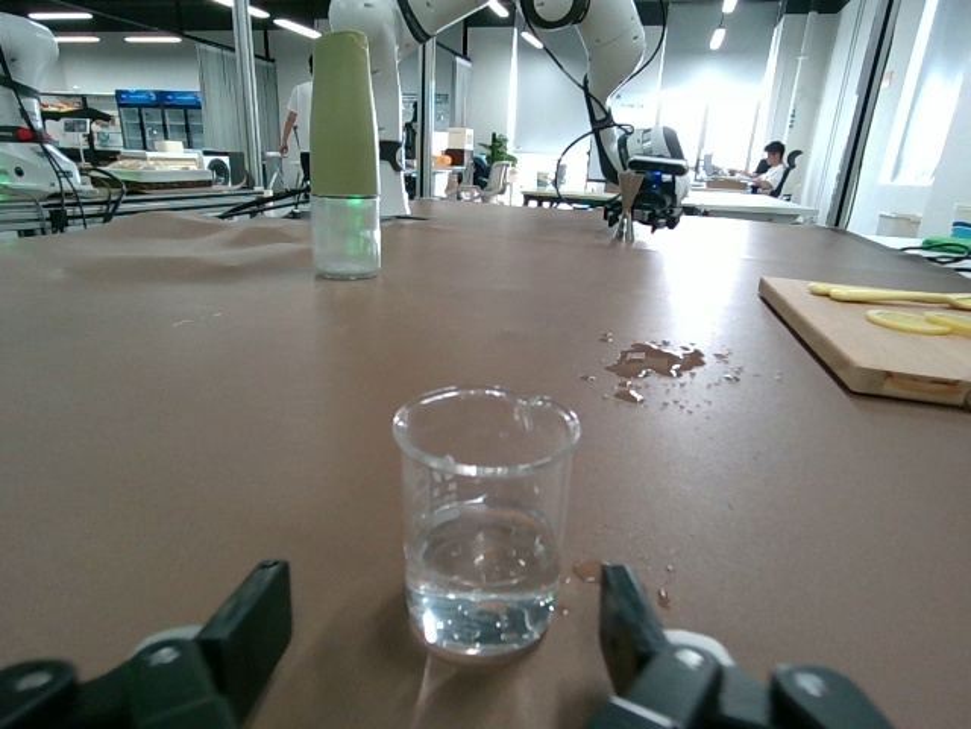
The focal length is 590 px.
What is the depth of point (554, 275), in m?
0.685
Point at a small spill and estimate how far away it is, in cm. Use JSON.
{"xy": [587, 570], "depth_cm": 19.0}
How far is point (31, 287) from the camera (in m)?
0.510
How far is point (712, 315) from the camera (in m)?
0.539
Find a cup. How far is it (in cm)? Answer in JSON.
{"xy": [487, 451], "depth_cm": 16.4}
